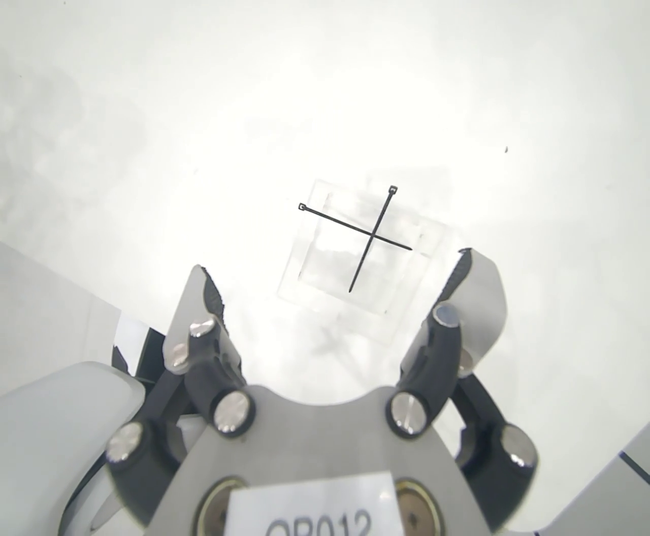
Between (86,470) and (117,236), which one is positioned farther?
(86,470)

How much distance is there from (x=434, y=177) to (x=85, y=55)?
13.94 inches

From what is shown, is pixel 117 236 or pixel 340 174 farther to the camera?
pixel 117 236

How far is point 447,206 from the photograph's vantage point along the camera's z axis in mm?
182

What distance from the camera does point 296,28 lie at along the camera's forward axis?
18.2 cm

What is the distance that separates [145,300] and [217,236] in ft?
0.393

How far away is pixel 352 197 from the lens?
0.194 meters

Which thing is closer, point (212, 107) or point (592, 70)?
point (592, 70)

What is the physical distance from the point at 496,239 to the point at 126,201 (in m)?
0.351

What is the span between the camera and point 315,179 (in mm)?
198

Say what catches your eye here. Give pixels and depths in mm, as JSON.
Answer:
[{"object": "white table", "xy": [355, 102], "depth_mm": 183}]

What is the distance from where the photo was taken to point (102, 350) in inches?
48.16

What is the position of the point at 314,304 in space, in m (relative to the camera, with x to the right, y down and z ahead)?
(-0.014, 0.045, 0.213)

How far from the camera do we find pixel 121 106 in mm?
222

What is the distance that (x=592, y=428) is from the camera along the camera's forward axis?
0.186m

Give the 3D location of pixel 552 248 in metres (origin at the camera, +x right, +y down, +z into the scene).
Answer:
(0.167, -0.005, 0.173)

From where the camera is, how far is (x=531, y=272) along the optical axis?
0.584 ft

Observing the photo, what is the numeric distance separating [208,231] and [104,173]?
0.444ft
